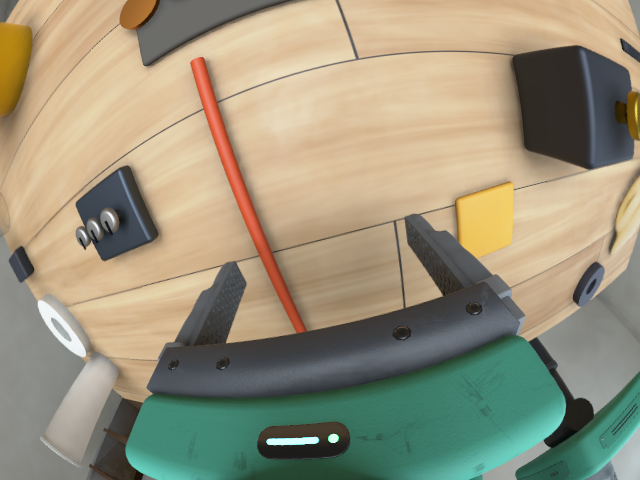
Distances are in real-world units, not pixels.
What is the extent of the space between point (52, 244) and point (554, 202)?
0.705m

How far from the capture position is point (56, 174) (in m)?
0.167

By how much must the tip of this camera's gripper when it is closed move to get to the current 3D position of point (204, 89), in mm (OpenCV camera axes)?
(-87, -121, -8)

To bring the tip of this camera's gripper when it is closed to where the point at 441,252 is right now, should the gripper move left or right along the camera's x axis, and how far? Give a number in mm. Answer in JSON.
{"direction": "right", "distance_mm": 54}

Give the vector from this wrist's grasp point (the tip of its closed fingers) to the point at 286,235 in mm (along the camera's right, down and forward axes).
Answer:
(-30, -12, 60)

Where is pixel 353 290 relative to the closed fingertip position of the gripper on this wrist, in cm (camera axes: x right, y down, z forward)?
(3.4, 4.3, 8.9)

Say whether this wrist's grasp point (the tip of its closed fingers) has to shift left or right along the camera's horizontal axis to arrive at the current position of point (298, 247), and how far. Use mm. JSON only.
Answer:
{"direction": "left", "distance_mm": 20}

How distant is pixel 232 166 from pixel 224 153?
0.040 feet

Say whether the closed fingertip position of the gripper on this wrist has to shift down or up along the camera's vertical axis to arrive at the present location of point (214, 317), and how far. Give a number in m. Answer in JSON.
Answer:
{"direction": "down", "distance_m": 0.031}

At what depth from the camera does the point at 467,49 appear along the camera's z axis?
137mm

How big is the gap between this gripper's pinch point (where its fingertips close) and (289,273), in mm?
87

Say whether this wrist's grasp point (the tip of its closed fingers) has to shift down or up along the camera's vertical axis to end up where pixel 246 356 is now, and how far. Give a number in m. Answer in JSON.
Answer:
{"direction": "down", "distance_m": 0.025}

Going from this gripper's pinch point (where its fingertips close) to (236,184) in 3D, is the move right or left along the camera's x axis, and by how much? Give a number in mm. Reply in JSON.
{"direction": "left", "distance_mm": 66}

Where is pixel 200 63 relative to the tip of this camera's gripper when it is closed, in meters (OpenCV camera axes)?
(-0.091, -0.142, -0.017)

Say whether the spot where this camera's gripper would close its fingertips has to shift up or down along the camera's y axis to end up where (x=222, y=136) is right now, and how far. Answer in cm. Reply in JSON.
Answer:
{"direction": "up", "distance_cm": 8.6}

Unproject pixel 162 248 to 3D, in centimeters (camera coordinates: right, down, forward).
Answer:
(-16.4, 0.9, 21.6)

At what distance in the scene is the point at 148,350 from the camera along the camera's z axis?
0.976 ft

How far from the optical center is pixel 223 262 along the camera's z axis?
224mm

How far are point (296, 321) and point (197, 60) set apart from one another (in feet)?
0.845

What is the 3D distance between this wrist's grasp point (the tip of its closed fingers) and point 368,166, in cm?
8.5
